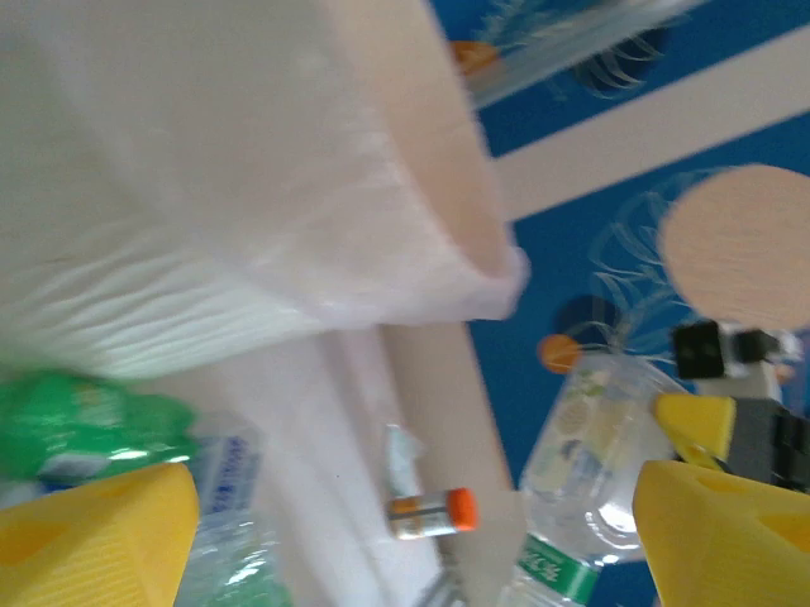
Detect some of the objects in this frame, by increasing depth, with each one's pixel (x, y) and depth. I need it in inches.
1. white plastic bag: [182, 183], 7.4 in
2. green plastic bottle: [56, 426], 10.8 in
3. orange-capped small bottle: [446, 512], 24.8 in

